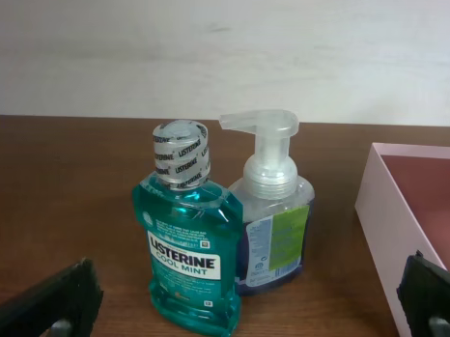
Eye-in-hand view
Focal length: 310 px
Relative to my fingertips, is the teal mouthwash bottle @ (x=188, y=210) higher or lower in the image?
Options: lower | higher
higher
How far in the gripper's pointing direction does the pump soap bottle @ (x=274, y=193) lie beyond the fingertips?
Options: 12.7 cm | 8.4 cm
12.7 cm
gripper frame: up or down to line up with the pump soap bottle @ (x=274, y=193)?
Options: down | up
down
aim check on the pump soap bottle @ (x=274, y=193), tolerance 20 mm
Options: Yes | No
No
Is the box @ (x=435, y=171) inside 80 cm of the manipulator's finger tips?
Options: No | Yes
Yes
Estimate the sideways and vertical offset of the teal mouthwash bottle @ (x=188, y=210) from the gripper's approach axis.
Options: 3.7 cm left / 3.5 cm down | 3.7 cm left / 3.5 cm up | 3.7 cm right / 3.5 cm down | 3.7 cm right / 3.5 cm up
3.7 cm left / 3.5 cm down
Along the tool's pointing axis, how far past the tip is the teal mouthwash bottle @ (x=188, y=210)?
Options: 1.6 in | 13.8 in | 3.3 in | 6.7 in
3.3 in
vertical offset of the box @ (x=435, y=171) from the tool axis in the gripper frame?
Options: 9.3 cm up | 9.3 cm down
9.3 cm down
